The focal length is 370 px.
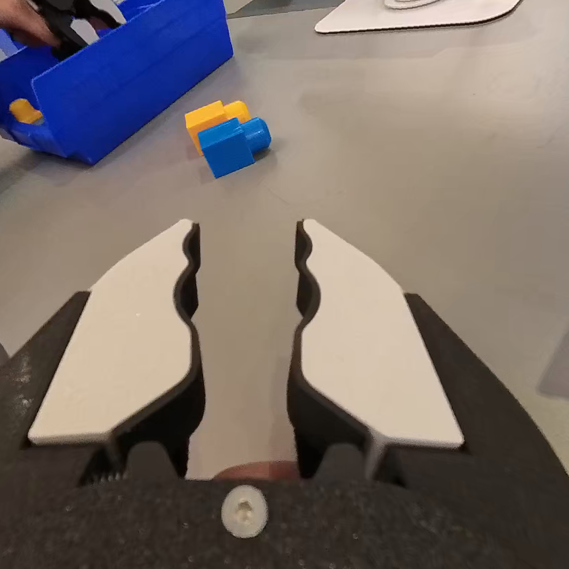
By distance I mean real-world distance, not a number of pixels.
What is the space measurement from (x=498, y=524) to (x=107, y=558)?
5.2 centimetres

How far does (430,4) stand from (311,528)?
532mm

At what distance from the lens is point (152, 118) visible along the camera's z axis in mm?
437

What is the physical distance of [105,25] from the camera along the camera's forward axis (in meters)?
0.457

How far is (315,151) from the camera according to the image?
30.1 centimetres

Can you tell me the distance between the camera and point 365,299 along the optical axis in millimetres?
94

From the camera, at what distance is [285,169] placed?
298mm

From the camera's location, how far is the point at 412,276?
207 millimetres

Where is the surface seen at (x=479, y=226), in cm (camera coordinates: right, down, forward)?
(10.6, -3.4, 21.6)

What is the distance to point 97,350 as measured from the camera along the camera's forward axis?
7.5 centimetres

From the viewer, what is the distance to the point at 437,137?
0.896ft

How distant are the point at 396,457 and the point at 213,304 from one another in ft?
0.577

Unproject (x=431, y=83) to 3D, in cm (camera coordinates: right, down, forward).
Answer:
(12.4, -17.6, 32.2)

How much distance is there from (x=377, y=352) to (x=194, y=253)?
0.065 m

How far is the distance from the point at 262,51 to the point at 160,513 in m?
0.553

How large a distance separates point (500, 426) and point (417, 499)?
0.95 inches

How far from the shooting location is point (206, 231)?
0.274m

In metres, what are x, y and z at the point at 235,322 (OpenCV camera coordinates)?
(-0.030, 0.020, 0.216)
